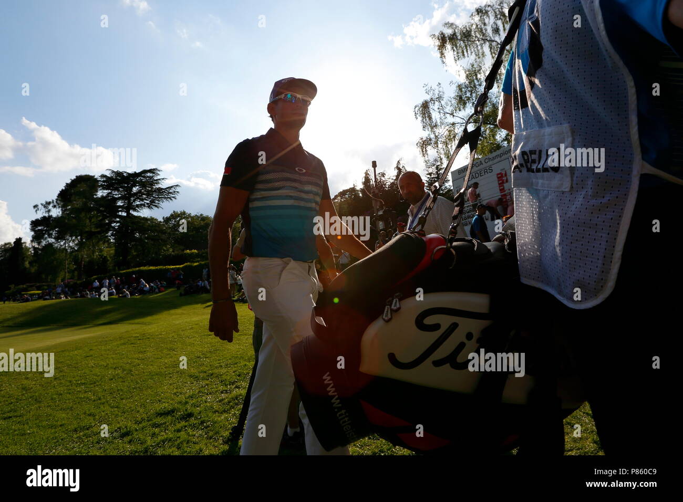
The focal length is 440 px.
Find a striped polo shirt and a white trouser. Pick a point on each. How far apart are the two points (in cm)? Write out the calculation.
Striped polo shirt: pixel (278, 196), depth ≈ 205.1 cm
White trouser: pixel (280, 332), depth ≈ 194.6 cm
Gap across the image ≈ 62.0 cm
Depth gap = 205.1 - 194.6 = 10.5 cm
Total distance = sqrt(gap across the image^2 + depth gap^2) = sqrt(62.0^2 + 10.5^2) = 62.9 cm
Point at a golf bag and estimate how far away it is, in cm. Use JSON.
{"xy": [429, 349], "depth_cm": 100.3}
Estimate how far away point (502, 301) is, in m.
1.025
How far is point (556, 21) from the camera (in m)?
1.006
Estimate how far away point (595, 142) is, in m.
0.966
